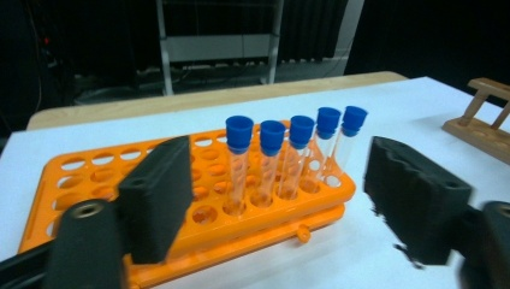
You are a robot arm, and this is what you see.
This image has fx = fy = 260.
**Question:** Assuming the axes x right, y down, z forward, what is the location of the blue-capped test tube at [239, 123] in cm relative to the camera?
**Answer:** [-0.9, -1.3, 15.8]

